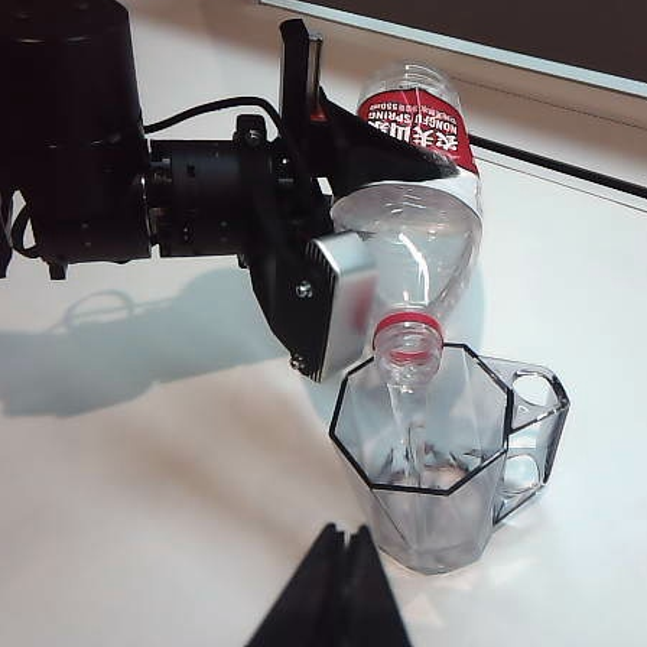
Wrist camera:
Question: quick one: in the image, would the mug at x=494, y=416 go down or up to get to the bottle at x=420, y=227?
Answer: Up.

Question: Must the gripper travel right to line up horizontally with the mug at x=494, y=416, which stays where it is? Reply YES or NO.
Answer: YES.

